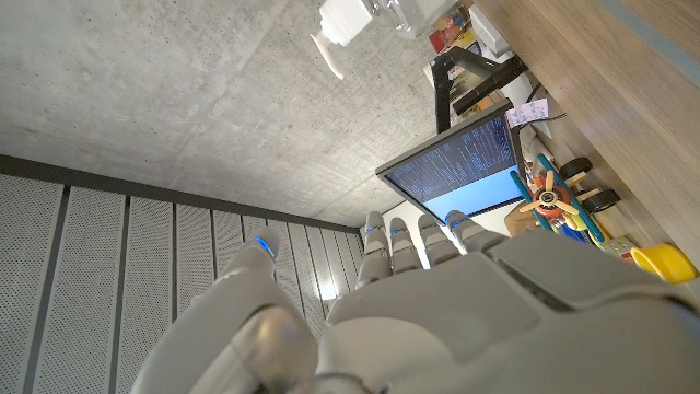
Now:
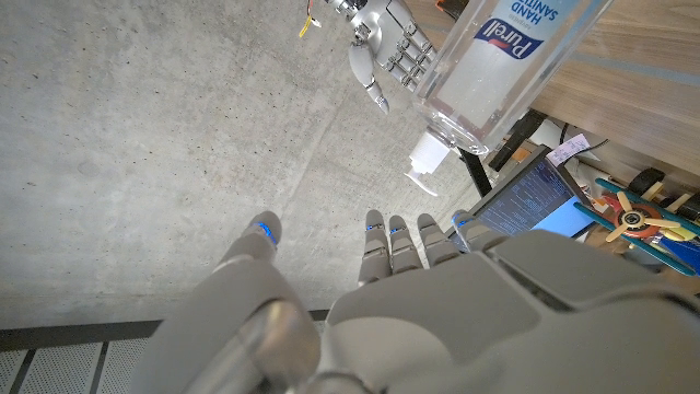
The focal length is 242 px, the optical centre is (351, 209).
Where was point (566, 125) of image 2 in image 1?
[538, 85]
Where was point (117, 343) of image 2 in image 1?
[1, 177]
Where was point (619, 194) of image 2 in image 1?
[549, 173]
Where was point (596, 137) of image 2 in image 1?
[557, 107]
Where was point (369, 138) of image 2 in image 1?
hidden
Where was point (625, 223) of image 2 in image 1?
[540, 200]
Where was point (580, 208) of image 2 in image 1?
[514, 177]
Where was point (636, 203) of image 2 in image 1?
[557, 184]
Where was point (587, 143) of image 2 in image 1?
[547, 112]
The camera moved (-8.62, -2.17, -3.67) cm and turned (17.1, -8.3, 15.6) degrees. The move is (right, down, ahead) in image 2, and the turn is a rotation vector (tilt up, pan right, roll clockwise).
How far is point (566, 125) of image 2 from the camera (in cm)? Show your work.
In image 1: (538, 85)
Lens distortion: small, but non-square pixels can throw off triangulation
Depth ≈ 60.6 cm
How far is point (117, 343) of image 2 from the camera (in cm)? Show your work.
In image 1: (1, 177)
Lens distortion: small, but non-square pixels can throw off triangulation
Depth ≈ 108.0 cm
